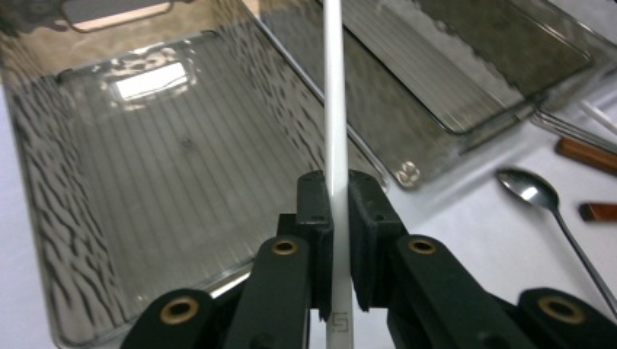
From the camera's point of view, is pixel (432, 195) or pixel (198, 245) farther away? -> pixel (432, 195)
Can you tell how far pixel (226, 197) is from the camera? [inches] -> 9.1
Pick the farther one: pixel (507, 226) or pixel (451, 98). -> pixel (451, 98)
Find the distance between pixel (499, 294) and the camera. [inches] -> 8.4
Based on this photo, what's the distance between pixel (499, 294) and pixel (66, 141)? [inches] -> 12.7
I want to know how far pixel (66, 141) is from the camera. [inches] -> 8.9
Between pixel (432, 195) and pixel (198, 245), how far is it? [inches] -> 7.0
